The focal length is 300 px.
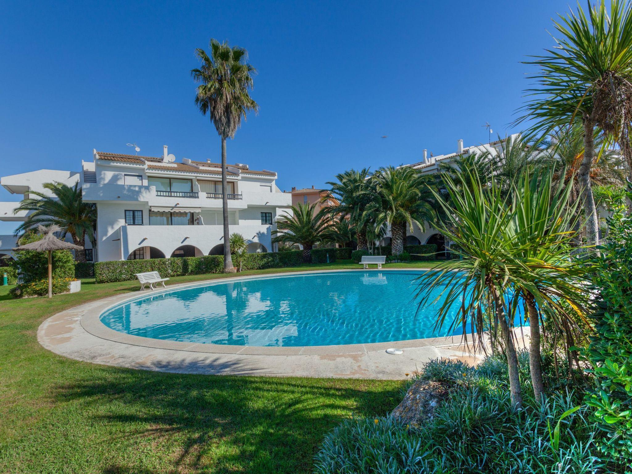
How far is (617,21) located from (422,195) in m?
23.6

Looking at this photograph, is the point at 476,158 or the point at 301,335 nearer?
the point at 301,335

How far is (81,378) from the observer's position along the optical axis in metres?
5.32

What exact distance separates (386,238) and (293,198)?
28484mm

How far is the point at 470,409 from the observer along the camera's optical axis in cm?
286

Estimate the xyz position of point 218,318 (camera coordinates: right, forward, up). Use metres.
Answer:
(-3.75, 11.32, -3.14)

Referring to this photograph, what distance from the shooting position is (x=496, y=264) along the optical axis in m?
2.51

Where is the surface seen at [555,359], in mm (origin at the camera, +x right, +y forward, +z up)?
(2232, 2748, -1141)

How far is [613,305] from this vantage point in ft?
7.02

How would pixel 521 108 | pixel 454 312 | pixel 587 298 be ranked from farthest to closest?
pixel 454 312, pixel 521 108, pixel 587 298

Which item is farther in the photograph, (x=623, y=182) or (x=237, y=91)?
(x=237, y=91)

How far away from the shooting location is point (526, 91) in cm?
488

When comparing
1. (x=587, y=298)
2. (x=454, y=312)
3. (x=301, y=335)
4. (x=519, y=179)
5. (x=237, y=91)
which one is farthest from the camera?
(x=237, y=91)

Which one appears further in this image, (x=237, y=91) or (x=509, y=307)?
(x=237, y=91)

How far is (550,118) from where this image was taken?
15.7ft

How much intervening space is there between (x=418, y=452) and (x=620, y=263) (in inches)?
84.2

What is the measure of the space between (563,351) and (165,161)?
3817cm

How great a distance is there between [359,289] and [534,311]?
45.0ft

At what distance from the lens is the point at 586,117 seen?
451cm

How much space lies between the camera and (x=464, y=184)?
2561 mm

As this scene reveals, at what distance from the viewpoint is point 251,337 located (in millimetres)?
9039

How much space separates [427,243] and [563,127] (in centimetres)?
3100

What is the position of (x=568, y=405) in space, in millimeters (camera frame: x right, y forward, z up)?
(2212, 2590, -1473)
